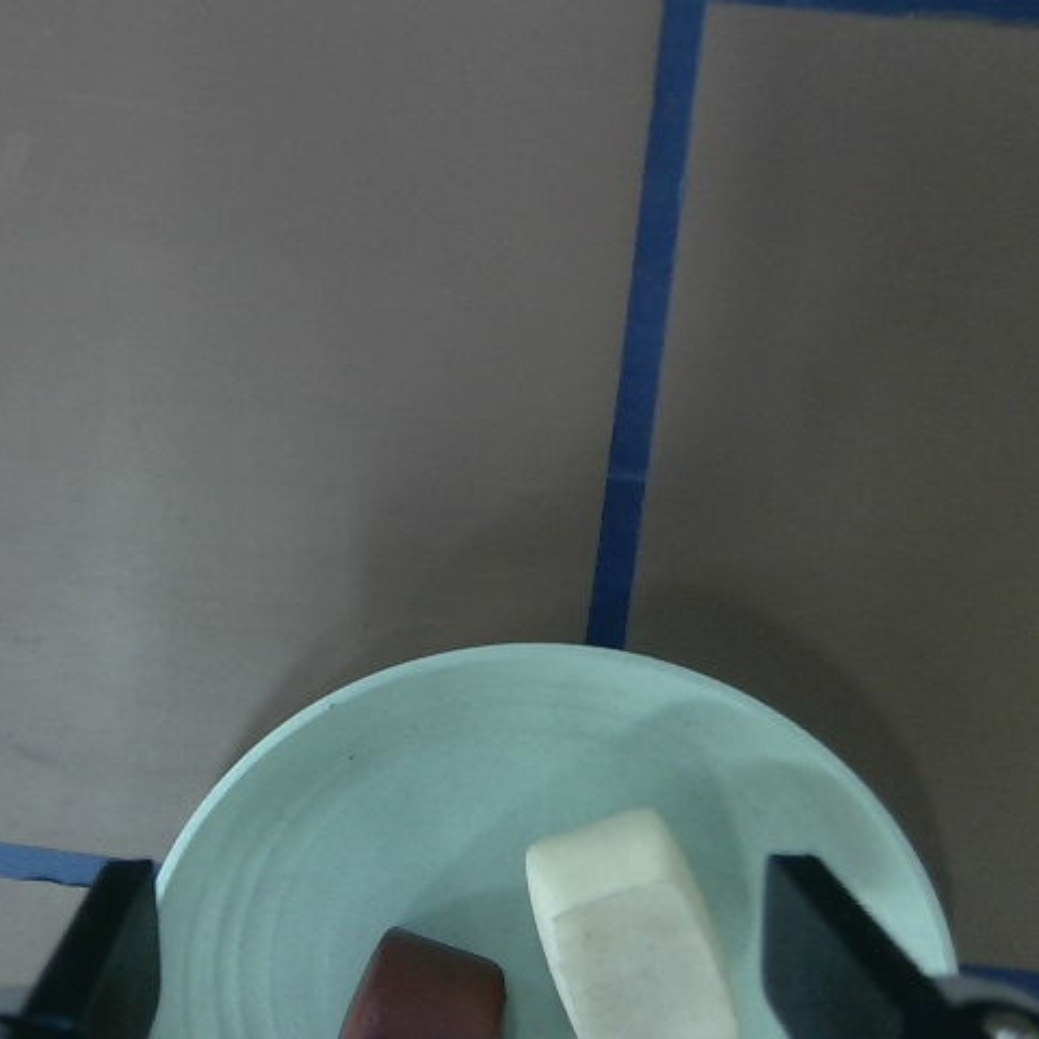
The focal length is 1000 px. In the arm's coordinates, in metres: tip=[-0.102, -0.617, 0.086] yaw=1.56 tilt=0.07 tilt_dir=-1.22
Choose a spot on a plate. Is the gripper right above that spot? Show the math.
Plate: pixel (392, 806)
Spot straight below the gripper: (451, 709)
Offset right in the image ≈ -0.015 m
Offset up in the image ≈ -0.028 m
Image right, in the arm's axes = (cos(yaw), sin(yaw)) = (cos(1.56), sin(1.56)) = (0.011, 1.000)
Image up, in the arm's axes = (-sin(yaw), cos(yaw)) = (-1.000, 0.011)
Move = offset right * image right + offset up * image up = -0.015 * (0.011, 1.000) + (-0.028) * (-1.000, 0.011) = (0.028, -0.015) m
New position = tip + move = (-0.102, -0.617) + (0.028, -0.015) = (-0.074, -0.632) m
Length of the move = sqrt(0.028^2 + (-0.015)^2) = 0.032 m
Lined up (within 0.02 m)? 0.032 >= 0.02, so no
